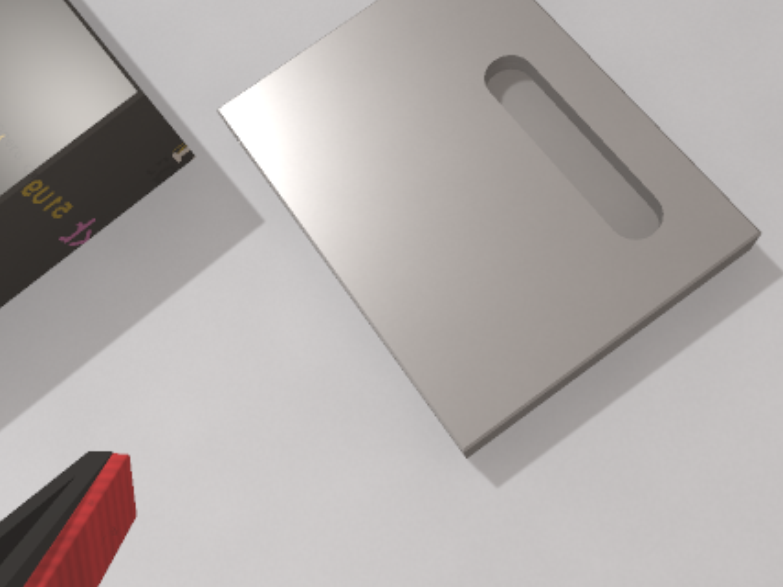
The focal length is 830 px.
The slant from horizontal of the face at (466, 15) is 0°.
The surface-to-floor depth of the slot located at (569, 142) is 0.5 centimeters.
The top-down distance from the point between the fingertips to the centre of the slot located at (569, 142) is 6.8 centimeters.
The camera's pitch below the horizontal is 70°.
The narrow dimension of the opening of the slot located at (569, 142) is 1.0 centimeters.
